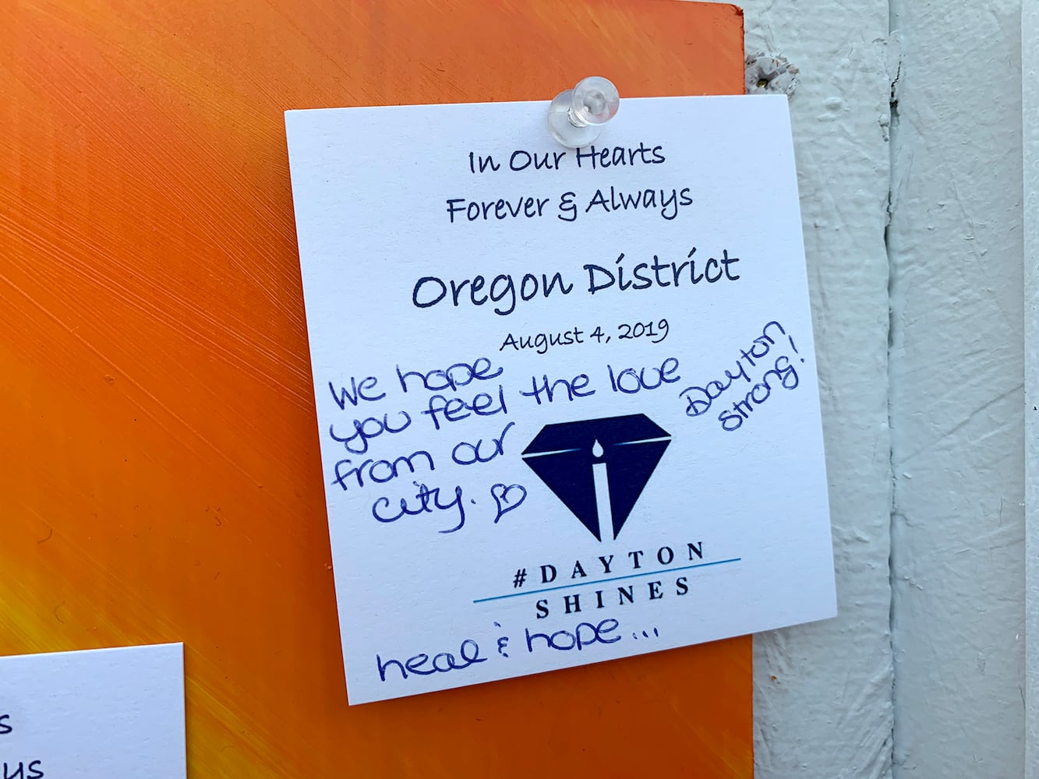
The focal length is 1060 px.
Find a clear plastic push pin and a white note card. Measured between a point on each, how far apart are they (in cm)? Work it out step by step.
Clear plastic push pin: at (583, 111), depth ≈ 19.7 cm
White note card: at (560, 383), depth ≈ 20.4 cm
Offset across the image ≈ 5.1 cm
Depth offset = 20.4 - 19.7 = 0.7 cm
Straight-line distance = sqrt(offset across the image^2 + depth offset^2) = sqrt(5.1^2 + 0.7^2) = 5.1 cm
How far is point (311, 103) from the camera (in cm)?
19.5
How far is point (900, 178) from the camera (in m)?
0.224
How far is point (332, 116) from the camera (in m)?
0.193
